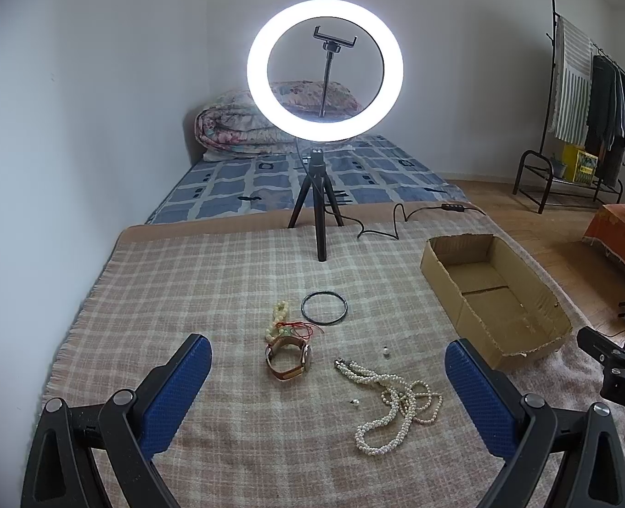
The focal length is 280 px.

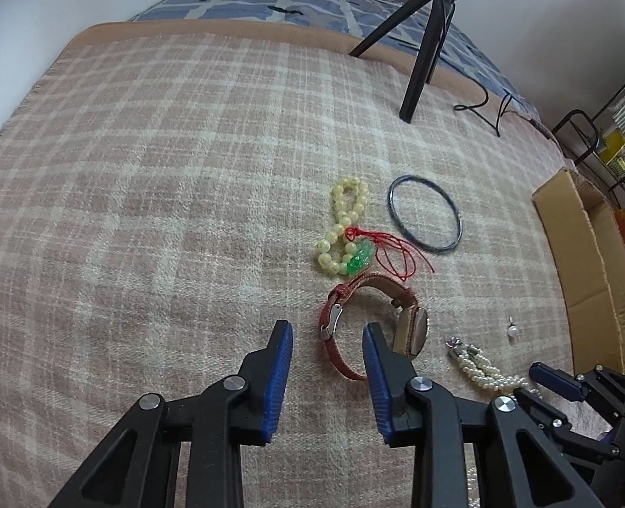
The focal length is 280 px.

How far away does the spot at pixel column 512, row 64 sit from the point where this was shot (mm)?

Approx. 1118mm

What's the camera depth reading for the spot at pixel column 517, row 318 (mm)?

Approx. 185mm

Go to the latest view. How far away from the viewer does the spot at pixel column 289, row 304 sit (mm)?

Approx. 152mm

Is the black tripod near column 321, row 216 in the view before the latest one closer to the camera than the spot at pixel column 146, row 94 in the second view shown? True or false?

False

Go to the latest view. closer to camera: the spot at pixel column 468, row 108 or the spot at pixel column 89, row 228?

The spot at pixel column 89, row 228

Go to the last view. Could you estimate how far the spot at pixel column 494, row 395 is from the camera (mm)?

Approx. 153mm

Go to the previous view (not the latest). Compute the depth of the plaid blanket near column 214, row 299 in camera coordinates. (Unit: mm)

Approx. 440mm

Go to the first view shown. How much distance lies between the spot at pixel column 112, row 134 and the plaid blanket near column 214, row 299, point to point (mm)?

Approx. 502mm

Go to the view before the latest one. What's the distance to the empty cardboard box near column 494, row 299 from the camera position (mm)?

Approx. 407mm

